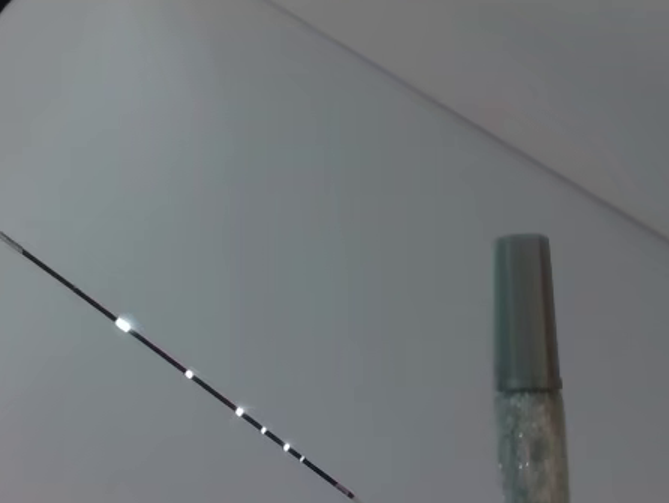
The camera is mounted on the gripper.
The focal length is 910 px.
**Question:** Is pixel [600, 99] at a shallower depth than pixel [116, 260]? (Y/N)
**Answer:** Y

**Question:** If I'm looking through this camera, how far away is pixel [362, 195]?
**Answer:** 900 millimetres

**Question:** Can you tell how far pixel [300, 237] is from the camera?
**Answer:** 895 millimetres

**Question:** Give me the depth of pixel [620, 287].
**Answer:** 847 millimetres

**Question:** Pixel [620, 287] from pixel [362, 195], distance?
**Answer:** 258 millimetres

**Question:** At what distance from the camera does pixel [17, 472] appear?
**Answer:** 858 millimetres

